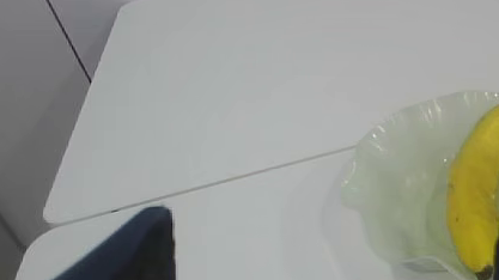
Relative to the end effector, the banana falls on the right.
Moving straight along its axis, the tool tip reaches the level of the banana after 0.331 m.
